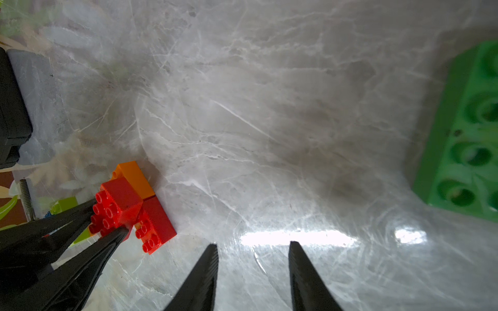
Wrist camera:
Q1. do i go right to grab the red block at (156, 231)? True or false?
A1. false

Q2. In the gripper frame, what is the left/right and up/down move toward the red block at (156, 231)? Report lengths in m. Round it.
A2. Go 0.10 m to the left and 0.06 m down.

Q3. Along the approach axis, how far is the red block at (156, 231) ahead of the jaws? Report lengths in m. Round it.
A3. Roughly 0.07 m ahead of the tips.

